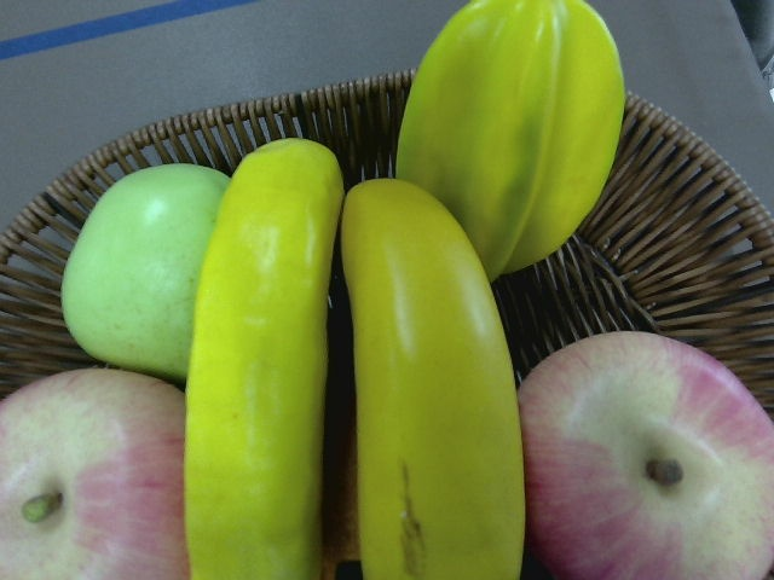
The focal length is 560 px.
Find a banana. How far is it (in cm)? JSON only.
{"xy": [439, 434], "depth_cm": 12.4}
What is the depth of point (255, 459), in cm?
13.5
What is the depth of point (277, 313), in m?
0.142
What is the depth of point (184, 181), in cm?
18.2
